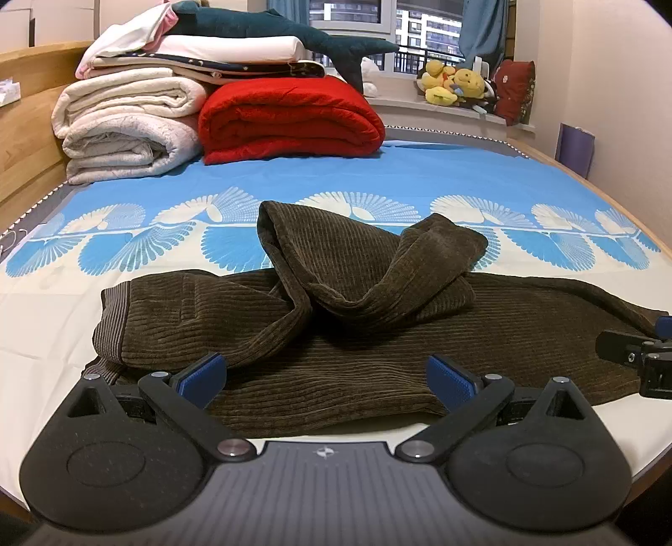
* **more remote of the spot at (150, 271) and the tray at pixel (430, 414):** no tray in this image
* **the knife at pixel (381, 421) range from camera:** not visible
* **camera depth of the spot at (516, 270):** 48.8 cm
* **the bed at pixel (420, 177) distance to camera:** 83.0 cm
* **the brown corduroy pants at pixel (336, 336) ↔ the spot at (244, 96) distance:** 76.0 cm
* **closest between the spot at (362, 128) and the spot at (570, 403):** the spot at (570, 403)
